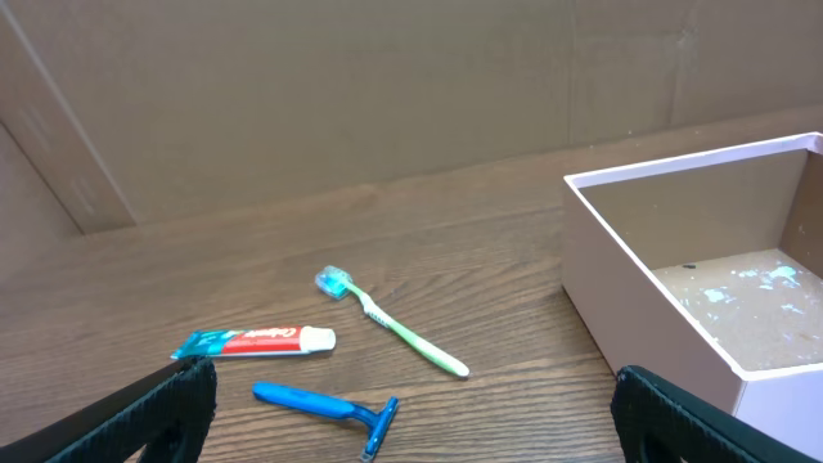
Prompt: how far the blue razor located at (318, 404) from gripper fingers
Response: 0.213 metres.

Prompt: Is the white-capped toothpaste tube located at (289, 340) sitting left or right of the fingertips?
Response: Left.

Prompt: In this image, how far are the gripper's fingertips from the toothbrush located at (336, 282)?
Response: 0.318 metres.

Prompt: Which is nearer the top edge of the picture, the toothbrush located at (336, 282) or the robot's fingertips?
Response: The toothbrush located at (336, 282).

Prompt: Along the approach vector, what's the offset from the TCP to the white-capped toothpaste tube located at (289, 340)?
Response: 0.193 metres.

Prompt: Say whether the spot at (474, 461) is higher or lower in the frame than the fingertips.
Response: Lower.

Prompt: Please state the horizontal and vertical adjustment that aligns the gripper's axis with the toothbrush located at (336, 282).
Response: Left 0.074 metres; down 0.149 metres.

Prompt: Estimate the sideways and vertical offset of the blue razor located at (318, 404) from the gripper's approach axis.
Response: Left 0.063 metres; down 0.156 metres.

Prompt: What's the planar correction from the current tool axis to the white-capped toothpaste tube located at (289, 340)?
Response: Left 0.099 metres; down 0.154 metres.

